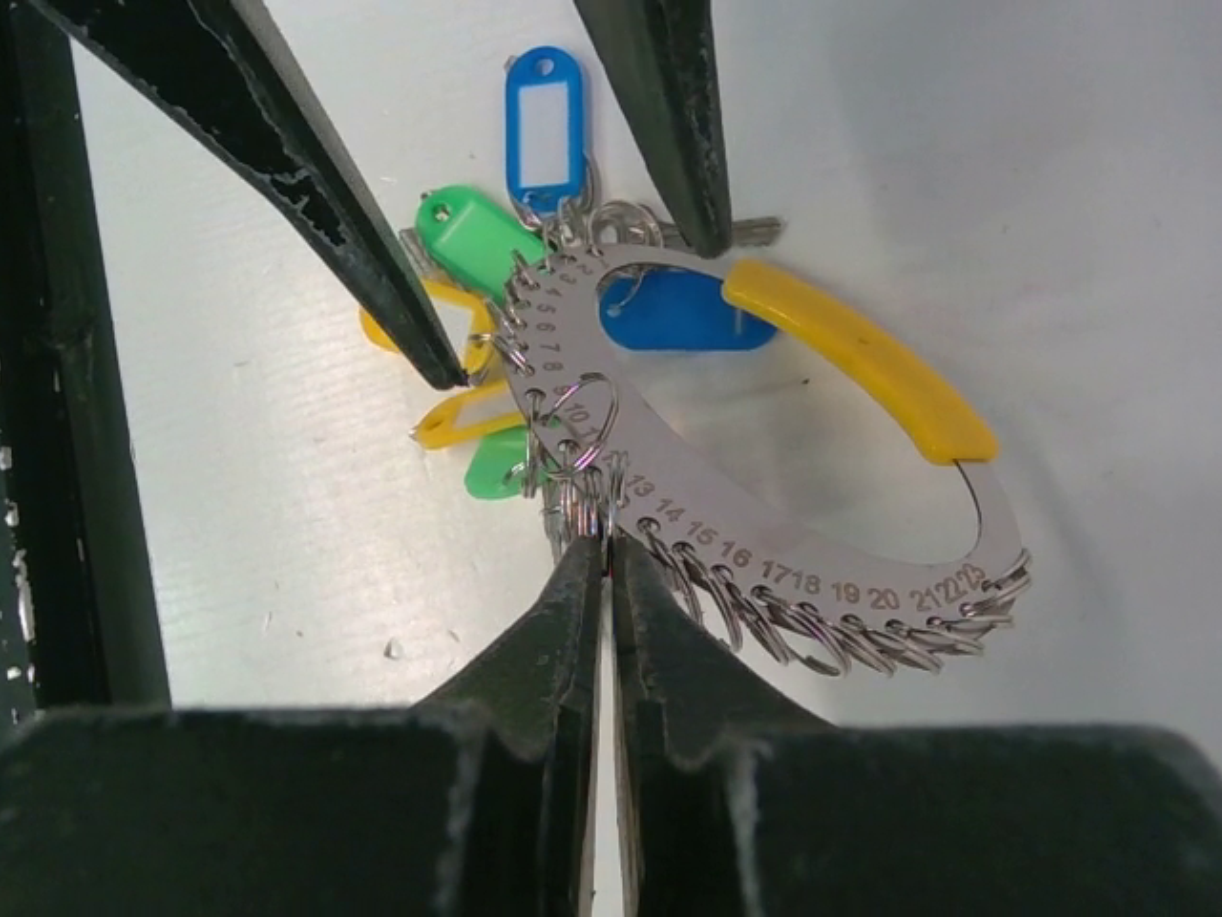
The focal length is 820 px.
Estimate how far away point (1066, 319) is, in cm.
21.1
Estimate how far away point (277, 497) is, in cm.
23.9
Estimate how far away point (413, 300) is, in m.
0.120
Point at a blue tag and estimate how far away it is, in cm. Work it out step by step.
Location: (545, 106)
Edge pixels: (547, 46), (547, 214)
Apparent span = 214 - 46 = 168 px
Real span: about 5.0 cm
Depth = focal length * real span / apparent span = 820 * 5.0 / 168 = 24.4 cm
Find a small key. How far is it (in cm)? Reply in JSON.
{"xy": [758, 230], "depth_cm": 22.3}
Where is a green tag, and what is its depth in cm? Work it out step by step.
Location: (470, 234)
Edge pixels: (447, 270), (500, 207)
Apparent span = sqrt((500 - 447)^2 + (270 - 207)^2) = 82 px
Real span: about 2.3 cm
Depth = focal length * real span / apparent span = 820 * 2.3 / 82 = 23.0 cm
